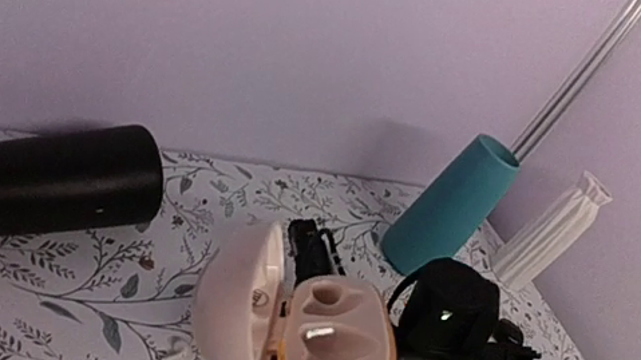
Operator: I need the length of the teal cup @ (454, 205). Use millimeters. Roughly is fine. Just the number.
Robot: 221
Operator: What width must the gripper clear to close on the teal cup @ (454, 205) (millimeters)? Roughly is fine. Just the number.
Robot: 84
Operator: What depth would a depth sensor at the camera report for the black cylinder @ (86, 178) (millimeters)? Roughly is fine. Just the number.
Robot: 351
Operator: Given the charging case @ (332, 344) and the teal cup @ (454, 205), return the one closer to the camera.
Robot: charging case
